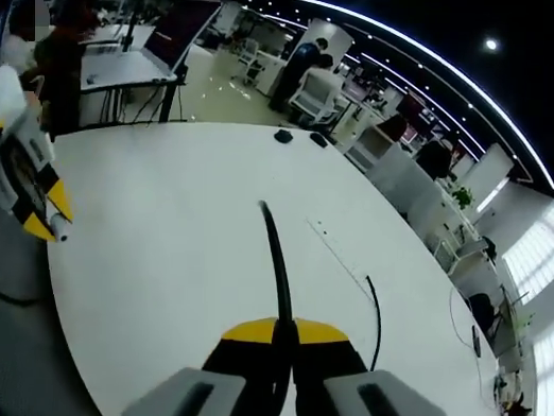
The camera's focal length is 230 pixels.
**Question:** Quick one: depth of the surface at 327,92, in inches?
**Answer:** The camera is 87.4 in from the surface at 327,92.

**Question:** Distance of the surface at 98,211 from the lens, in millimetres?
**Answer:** I'd say 313 mm.

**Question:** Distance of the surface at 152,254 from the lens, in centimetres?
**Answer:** That's 32.3 cm.

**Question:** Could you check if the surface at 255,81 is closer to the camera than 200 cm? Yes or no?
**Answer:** no

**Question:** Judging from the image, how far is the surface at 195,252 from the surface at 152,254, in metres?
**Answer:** Looks like 0.078 m.

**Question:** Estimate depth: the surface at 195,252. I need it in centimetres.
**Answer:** 36.8 cm, roughly.

